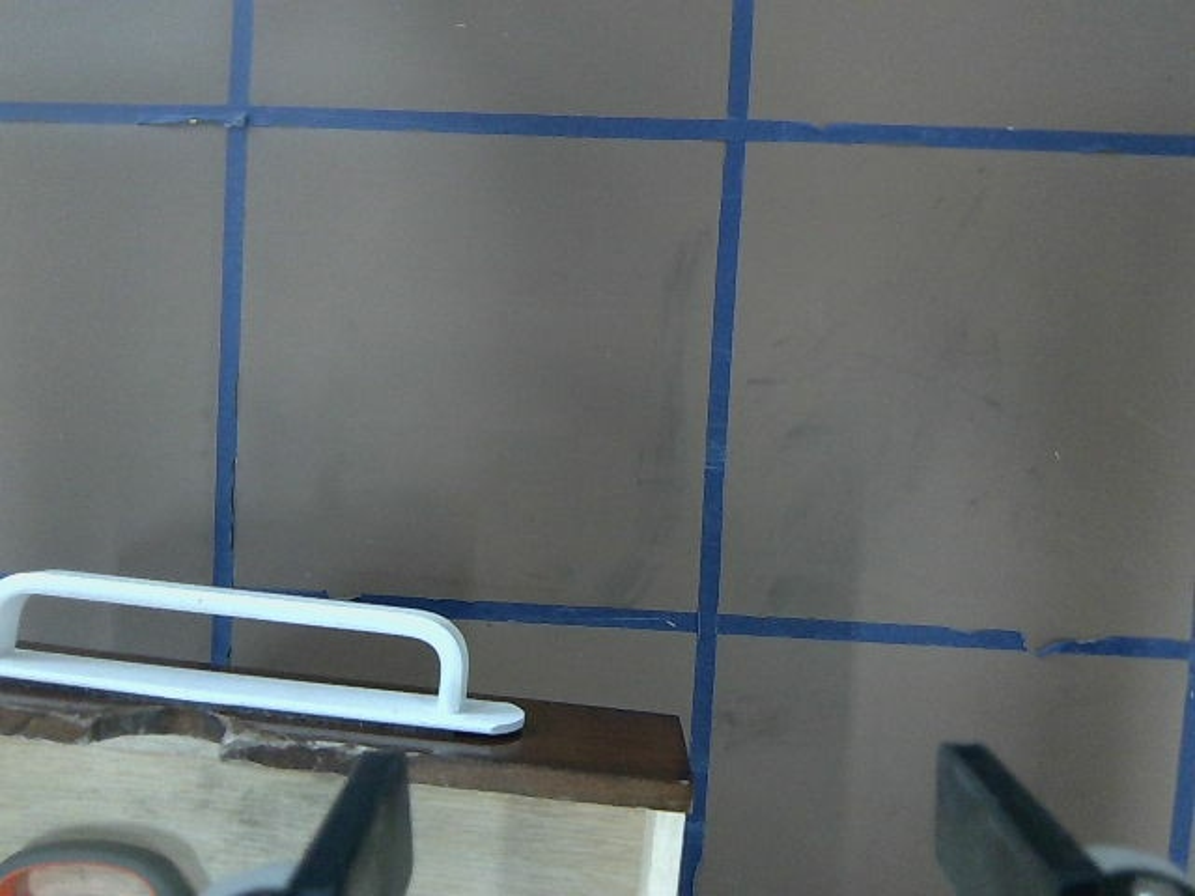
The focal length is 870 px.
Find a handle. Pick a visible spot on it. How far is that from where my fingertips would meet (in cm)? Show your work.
Where the fingertips would meet: pixel (665, 763), depth ~ 16.0 cm
Handle: pixel (450, 710), depth ~ 28.3 cm
Ahead = object depth - fingertip depth = 28.3 - 16.0 = 12.3 cm
Right of the fingertips ~ -6.1 cm
Down from the fingertips ~ 2.7 cm
Distance = sqrt(ahead**2 + right**2 + down**2) = sqrt(12.3**2 + (-6.1)**2 + 2.7**2) = 14.0 cm
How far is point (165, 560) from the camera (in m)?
0.44
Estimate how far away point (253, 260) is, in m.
0.43
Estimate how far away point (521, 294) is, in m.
0.42
